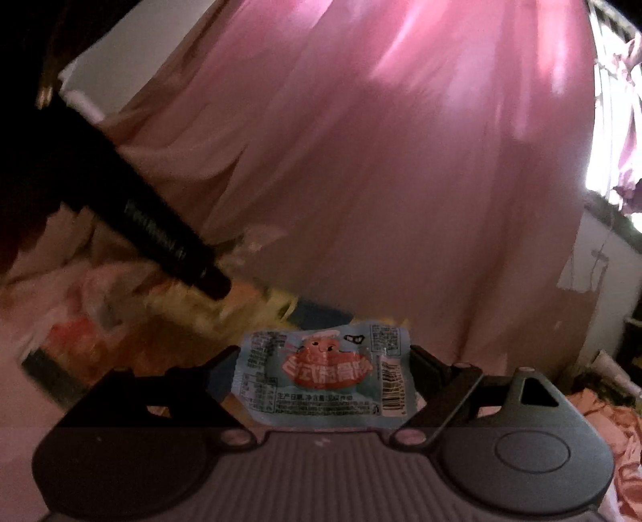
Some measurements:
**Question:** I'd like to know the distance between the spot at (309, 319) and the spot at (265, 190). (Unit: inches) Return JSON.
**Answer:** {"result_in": 10.7}

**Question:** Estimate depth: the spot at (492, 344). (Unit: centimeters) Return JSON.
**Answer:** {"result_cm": 54.5}

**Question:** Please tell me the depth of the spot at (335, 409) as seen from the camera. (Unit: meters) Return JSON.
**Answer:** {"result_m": 0.110}

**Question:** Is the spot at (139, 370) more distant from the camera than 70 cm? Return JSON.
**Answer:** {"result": false}

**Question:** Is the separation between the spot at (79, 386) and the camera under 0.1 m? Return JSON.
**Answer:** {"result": false}

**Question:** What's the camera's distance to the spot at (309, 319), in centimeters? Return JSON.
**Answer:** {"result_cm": 45.1}

